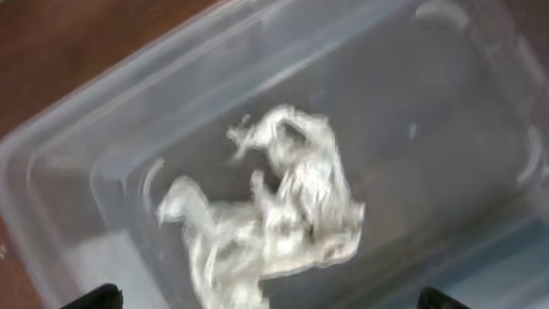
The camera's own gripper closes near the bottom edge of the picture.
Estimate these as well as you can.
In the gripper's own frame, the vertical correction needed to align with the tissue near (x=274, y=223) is 4.3 cm down.
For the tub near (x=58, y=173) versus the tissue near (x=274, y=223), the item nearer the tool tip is the tissue.
